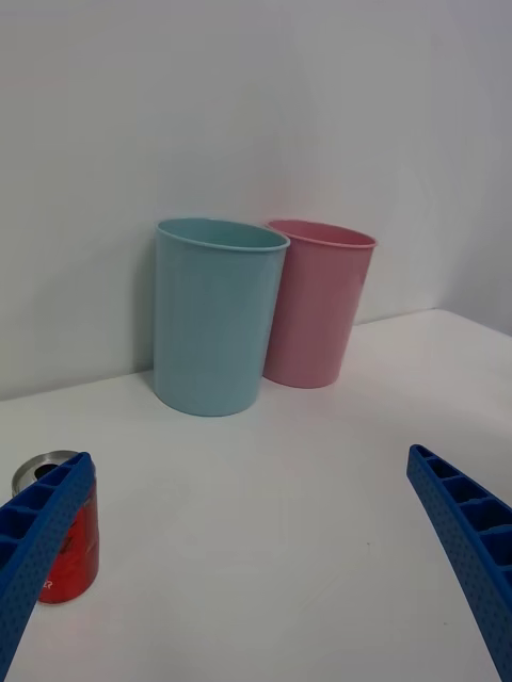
Can you tell if pixel (136, 503) is more than 78 cm away from the camera?
A) No B) Yes
A
Quick one: depth of pixel (307, 151)?
A) 64 cm B) 15 cm C) 31 cm
A
Work out how far pixel (15, 145) is from the camera's viewpoint.
A) 42 cm B) 25 cm
A
distance from camera to pixel (490, 419)?
A) 99 cm B) 61 cm C) 159 cm D) 38 cm
B
Could you estimate how far pixel (340, 335) is from the camera?
A) 62 cm B) 87 cm
A
What depth does the camera see pixel (227, 352) at?
A) 77 cm B) 51 cm C) 116 cm D) 175 cm
B
Find the depth of pixel (373, 322).
A) 188 cm B) 93 cm C) 774 cm D) 382 cm
B
How much distance lies between pixel (490, 419) and pixel (373, 322), point to point?
A) 36 cm B) 53 cm
A
